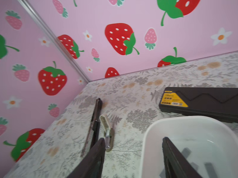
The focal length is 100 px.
how far is the white tray near (148, 131) away from the gripper tips
Roughly is fine.
Answer:
151 millimetres
The long black stapler near (94, 123) sits on which side of the fingers, left or right?
Answer:
left
Along the gripper's pointing direction, would the long black stapler near (94, 123) lie beyond a 500 millimetres advance?
Answer:
no
